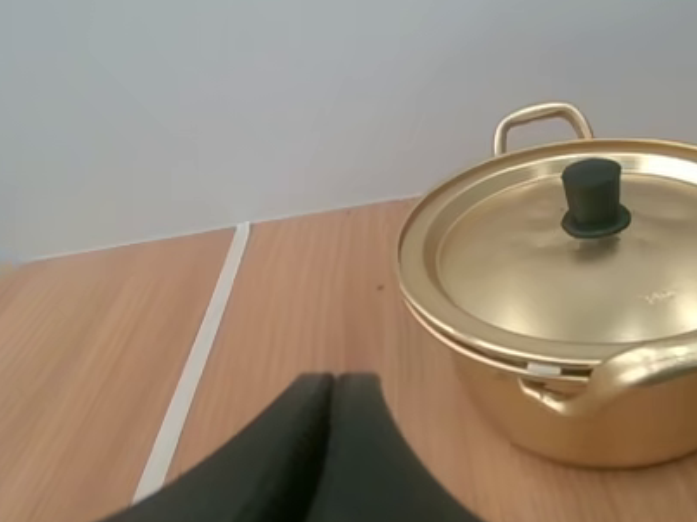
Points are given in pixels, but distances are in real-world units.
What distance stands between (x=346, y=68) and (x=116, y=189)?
7.69 inches

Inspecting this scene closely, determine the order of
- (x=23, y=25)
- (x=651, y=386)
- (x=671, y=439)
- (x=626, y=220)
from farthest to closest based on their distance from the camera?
(x=23, y=25) → (x=626, y=220) → (x=671, y=439) → (x=651, y=386)

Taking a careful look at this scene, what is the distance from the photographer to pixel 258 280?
446mm

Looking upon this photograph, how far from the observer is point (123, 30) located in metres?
0.444

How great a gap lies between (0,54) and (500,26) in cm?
32.9

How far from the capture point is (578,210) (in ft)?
0.866

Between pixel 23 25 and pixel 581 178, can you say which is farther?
pixel 23 25

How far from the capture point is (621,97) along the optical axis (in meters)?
0.445

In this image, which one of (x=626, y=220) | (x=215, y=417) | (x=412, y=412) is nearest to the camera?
(x=626, y=220)

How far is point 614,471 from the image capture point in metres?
0.260

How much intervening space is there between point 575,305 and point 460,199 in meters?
0.098

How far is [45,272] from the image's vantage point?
1.735 ft

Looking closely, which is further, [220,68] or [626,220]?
[220,68]

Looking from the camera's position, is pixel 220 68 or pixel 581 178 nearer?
pixel 581 178

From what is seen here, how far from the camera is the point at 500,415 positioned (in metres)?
0.266

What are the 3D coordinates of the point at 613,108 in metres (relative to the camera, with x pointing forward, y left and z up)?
(0.451, -0.184, 0.107)

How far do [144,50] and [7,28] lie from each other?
0.087 meters

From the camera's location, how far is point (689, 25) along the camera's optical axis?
41.6 cm

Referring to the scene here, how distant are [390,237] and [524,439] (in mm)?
214

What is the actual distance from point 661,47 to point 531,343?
29.9 cm

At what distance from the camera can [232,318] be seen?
0.417 m

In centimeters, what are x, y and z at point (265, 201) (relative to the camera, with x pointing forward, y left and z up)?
(50.9, 6.1, 4.5)

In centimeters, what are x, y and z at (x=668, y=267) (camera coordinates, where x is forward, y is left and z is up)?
(24.1, -11.9, -0.2)
